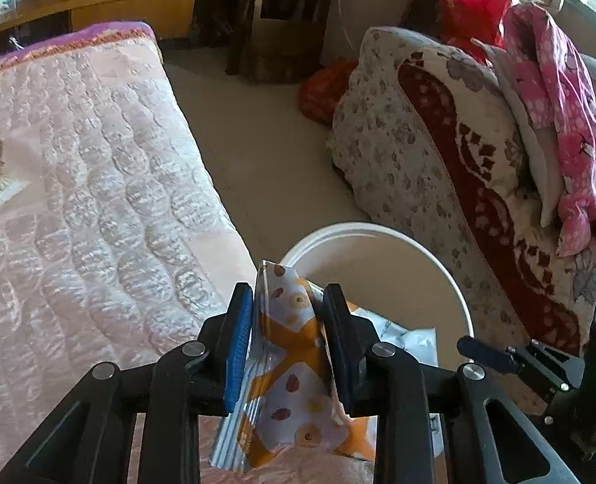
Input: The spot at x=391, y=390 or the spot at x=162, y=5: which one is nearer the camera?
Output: The spot at x=391, y=390
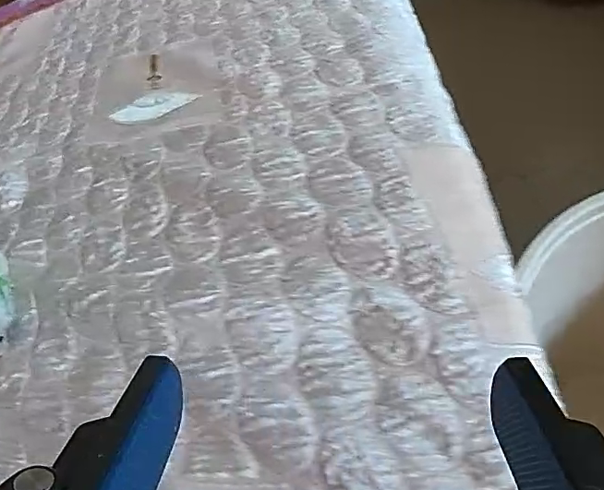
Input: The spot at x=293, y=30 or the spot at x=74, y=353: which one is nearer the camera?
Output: The spot at x=74, y=353
